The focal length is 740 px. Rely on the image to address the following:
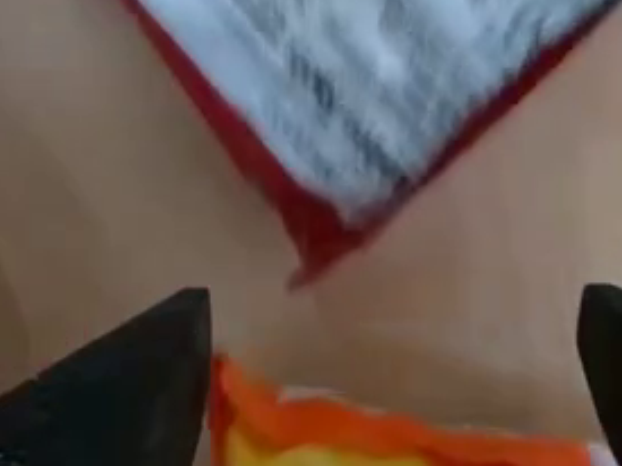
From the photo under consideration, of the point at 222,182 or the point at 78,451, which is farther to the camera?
the point at 222,182

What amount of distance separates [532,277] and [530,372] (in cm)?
1.8

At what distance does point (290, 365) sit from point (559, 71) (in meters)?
0.071

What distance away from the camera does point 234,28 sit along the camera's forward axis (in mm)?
91

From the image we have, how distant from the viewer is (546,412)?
13.9cm

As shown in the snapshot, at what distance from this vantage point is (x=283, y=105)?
3.73 inches

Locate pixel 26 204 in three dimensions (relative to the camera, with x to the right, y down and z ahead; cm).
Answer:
(-4.6, -0.5, 11.9)

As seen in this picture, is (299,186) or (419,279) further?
(419,279)

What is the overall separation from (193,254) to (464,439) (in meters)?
0.053

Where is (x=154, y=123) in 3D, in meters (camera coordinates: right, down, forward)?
(-0.026, -0.018, 0.120)

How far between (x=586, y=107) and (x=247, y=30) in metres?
0.070

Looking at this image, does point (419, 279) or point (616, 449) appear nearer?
point (616, 449)

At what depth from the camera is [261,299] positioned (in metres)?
0.128

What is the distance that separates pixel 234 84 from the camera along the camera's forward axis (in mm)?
94

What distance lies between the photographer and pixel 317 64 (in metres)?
0.093

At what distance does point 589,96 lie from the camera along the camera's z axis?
13.0cm

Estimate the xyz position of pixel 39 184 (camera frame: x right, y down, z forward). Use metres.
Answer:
(-0.044, -0.008, 0.119)

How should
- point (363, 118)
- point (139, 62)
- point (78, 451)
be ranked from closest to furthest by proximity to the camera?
point (78, 451), point (363, 118), point (139, 62)

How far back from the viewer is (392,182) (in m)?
0.102

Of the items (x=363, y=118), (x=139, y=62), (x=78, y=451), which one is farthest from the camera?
(x=139, y=62)

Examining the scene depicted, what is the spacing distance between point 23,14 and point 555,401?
0.116 m

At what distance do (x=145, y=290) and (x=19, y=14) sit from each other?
0.161 ft

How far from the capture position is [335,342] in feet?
0.430
